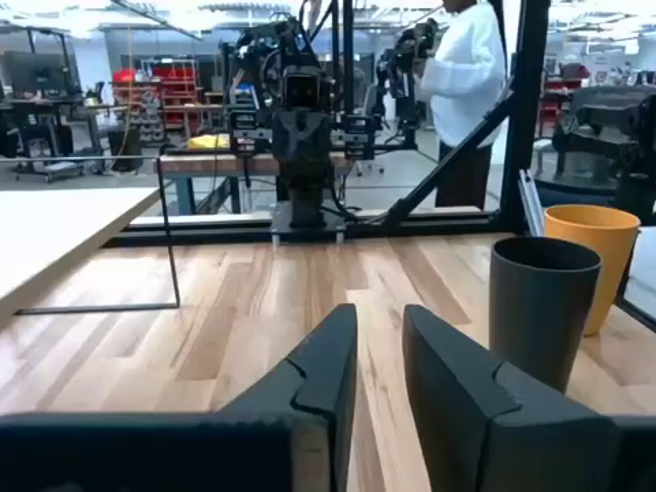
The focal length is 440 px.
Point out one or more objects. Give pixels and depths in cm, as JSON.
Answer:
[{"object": "table", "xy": [330, 294], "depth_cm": 57.9}]

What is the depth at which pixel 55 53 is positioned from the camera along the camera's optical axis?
4.084 m

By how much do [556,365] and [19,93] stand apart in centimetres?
513.1

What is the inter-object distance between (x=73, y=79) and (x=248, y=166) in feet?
10.968

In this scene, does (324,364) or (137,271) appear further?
(137,271)

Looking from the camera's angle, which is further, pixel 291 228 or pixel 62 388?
pixel 291 228

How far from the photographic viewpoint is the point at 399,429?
0.340m

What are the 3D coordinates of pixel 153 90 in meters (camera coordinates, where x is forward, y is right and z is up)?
(4.022, -1.554, 1.388)

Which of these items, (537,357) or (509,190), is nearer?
(537,357)

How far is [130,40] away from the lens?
4035 mm

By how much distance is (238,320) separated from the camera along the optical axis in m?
0.519

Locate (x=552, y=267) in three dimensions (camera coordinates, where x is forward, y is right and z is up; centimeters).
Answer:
(34.7, 18.0, -1.7)

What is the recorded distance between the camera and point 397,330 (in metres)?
0.484

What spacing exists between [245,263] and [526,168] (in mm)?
498

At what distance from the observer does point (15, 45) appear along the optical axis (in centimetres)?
432.2

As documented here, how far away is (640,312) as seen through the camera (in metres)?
0.497

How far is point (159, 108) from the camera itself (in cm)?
403.8

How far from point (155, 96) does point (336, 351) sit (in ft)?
14.604
